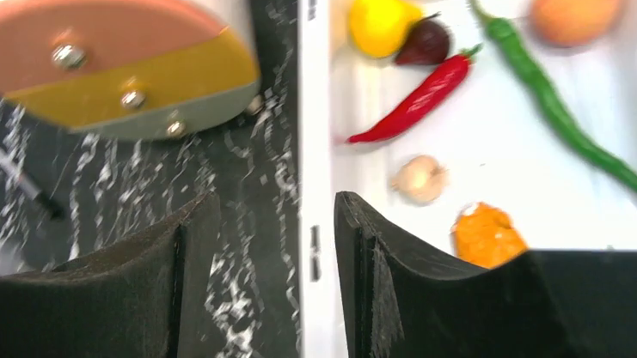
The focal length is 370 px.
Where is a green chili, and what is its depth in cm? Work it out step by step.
Location: (501, 32)
Edges: (469, 4), (625, 185)
Apparent span = sqrt((625 - 469)^2 + (185 - 4)^2) = 239 px
True span: about 24.4 cm
Depth = focal length * true span / apparent span = 370 * 24.4 / 239 = 37.8 cm
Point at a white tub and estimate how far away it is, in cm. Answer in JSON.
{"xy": [572, 209], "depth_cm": 35.3}
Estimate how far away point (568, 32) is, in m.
0.360
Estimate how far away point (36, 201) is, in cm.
50.0
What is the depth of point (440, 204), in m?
0.381
